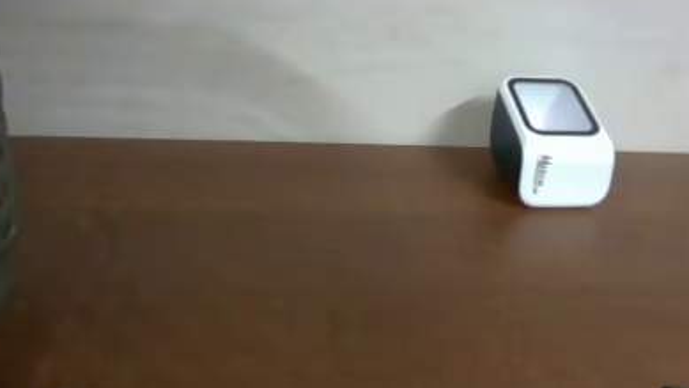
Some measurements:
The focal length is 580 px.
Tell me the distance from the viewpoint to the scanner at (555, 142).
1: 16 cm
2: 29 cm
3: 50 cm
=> 3
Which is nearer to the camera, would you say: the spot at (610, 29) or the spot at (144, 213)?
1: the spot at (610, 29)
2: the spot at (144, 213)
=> 2
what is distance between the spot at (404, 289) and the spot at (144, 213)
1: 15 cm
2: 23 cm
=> 2
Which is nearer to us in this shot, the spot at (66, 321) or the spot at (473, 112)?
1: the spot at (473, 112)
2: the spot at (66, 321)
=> 2
